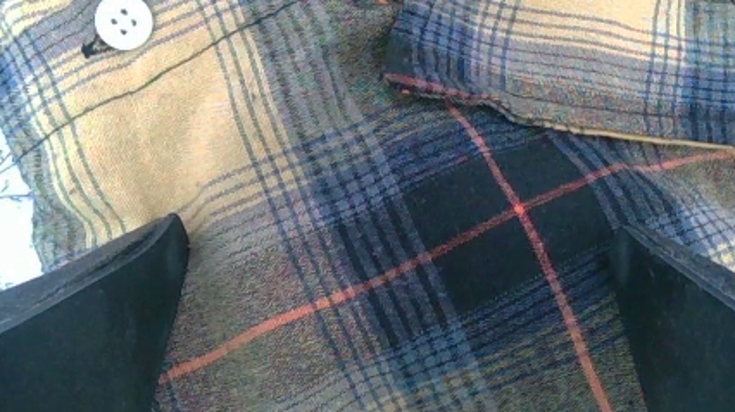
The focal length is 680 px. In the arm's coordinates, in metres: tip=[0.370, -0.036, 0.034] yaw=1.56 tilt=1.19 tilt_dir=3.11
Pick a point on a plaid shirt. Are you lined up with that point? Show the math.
Plaid shirt: pixel (402, 243)
Where the gripper would land if it went straight down: (397, 239)
Gap right in the picture ≈ 0.001 m
Gap up in the picture ≈ -0.002 m
Picture right, in the arm's axes = (cos(yaw), sin(yaw)) = (cos(1.56), sin(1.56)) = (0.011, 1.000)
Picture up, in the arm's axes = (-sin(yaw), cos(yaw)) = (-1.000, 0.011)
Move = gap right × picture right + gap up × picture up = 0.001 × (0.011, 1.000) + (-0.002) × (-1.000, 0.011) = (0.002, 0.001) m
Goal = tip + move = (0.370, -0.036) + (0.002, 0.001) = (0.372, -0.035) m
Length of the move = √(0.002² + 0.001²) = 0.002 m
Lined up (within 0.02 m)? 0.002 < 0.02, so yes
